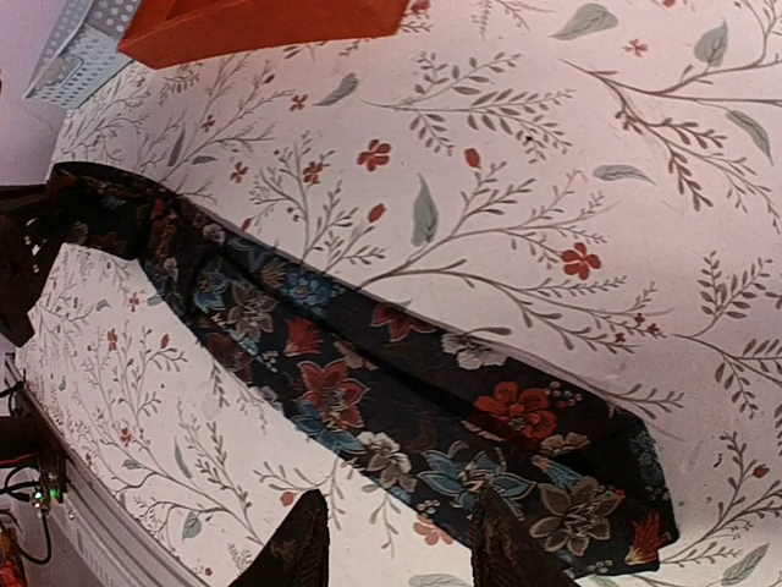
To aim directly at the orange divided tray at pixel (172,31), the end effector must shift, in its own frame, up.
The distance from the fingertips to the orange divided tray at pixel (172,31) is 317 mm.
